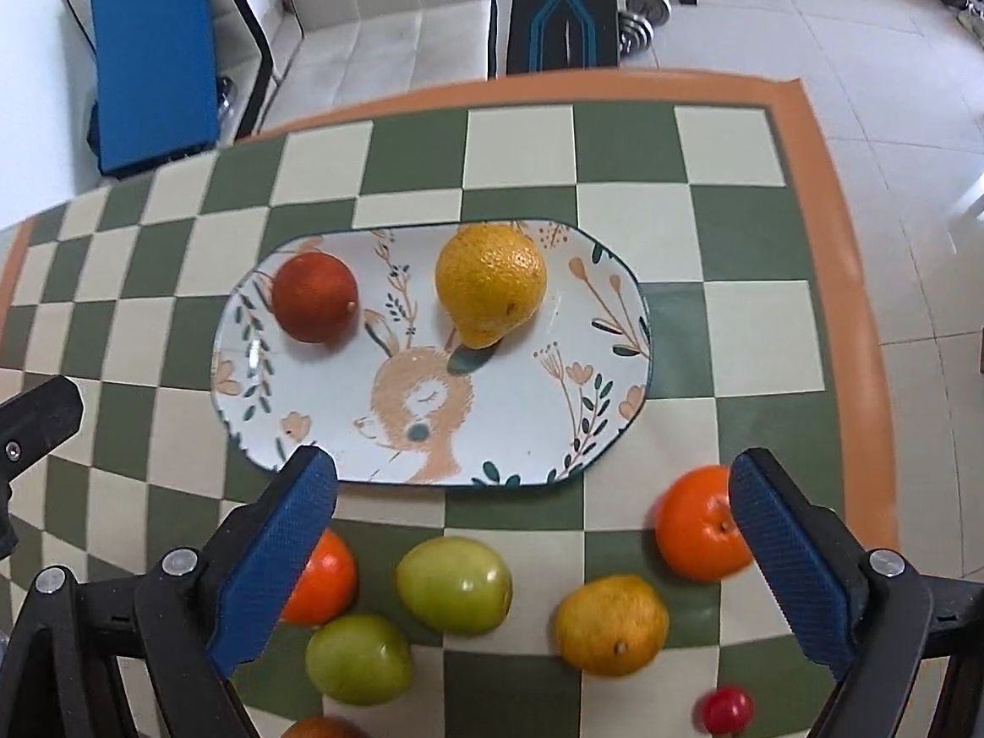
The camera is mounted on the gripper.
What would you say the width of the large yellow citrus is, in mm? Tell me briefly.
The large yellow citrus measures 60 millimeters across.

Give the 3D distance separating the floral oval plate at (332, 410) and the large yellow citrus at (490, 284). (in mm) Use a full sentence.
The estimated distance from the large yellow citrus to the floral oval plate is 133 millimeters.

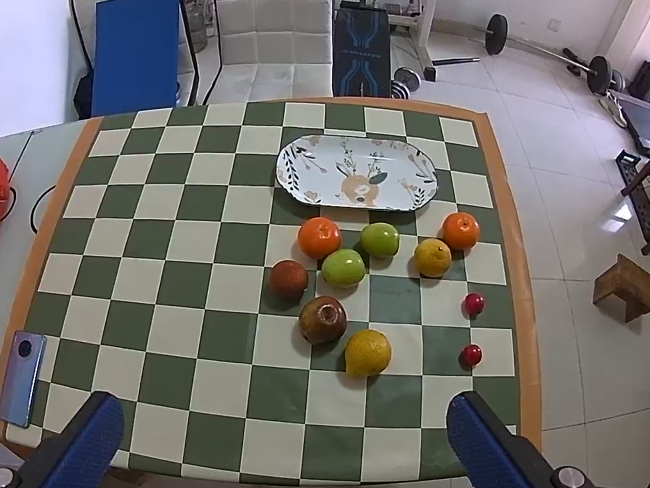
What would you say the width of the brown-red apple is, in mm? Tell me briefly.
The brown-red apple measures 64 millimeters across.

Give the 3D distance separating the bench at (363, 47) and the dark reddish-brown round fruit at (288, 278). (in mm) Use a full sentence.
The estimated distance from the dark reddish-brown round fruit to the bench is 1676 millimeters.

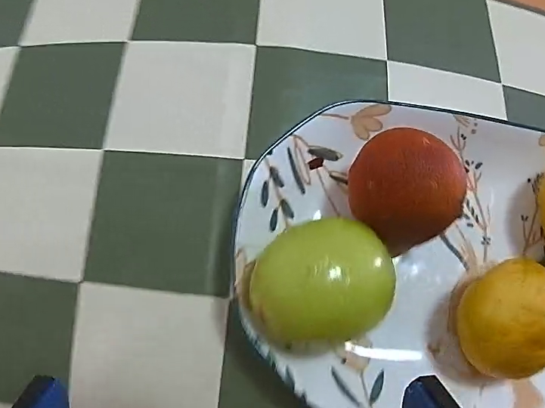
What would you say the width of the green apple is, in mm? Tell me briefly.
The green apple measures 64 millimeters across.

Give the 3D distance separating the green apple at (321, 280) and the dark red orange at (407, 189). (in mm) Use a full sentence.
The estimated distance from the dark red orange to the green apple is 54 millimeters.

